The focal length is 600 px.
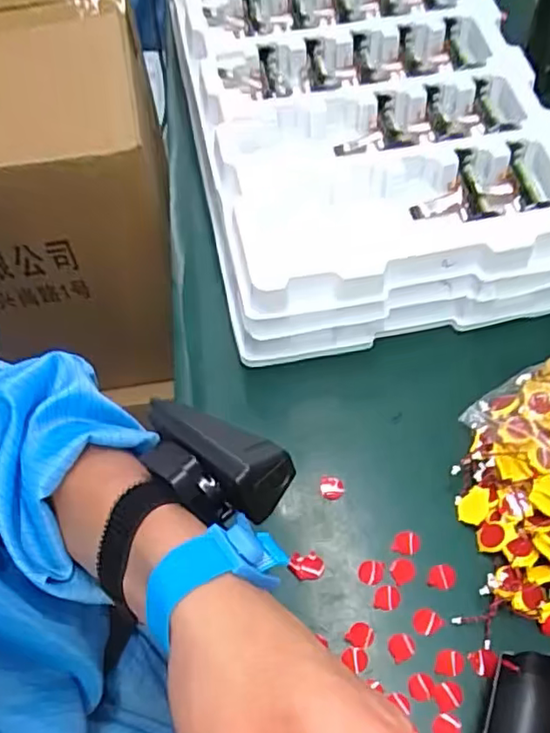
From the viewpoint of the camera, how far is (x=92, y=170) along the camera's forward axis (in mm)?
522

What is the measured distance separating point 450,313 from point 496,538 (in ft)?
0.564

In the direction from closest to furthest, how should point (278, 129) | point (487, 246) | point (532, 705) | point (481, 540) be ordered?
point (532, 705)
point (481, 540)
point (487, 246)
point (278, 129)

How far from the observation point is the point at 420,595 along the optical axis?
0.340 m

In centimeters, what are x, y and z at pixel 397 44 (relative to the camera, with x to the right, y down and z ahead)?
(9.8, -22.4, 56.1)

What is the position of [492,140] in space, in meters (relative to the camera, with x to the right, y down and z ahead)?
(0.153, -0.140, 0.482)

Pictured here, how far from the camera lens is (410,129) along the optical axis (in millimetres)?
512

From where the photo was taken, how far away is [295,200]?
1.569ft

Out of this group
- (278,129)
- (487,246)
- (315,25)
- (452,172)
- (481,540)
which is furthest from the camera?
(315,25)

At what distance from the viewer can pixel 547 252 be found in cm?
42.9

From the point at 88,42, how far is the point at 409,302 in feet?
1.185

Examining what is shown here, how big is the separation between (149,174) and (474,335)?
11.11 inches

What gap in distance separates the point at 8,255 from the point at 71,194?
0.084 metres

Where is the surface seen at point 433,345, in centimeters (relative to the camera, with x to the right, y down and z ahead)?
(11.8, -0.6, 46.0)

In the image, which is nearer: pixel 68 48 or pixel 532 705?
pixel 532 705

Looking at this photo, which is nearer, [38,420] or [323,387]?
[38,420]

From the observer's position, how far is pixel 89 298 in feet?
2.004

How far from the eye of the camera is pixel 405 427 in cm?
41.9

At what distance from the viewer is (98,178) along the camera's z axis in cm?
52.8

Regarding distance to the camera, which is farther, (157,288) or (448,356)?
(157,288)

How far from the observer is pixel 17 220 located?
1.798ft

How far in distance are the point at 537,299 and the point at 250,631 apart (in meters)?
0.352

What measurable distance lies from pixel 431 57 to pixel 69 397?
417mm
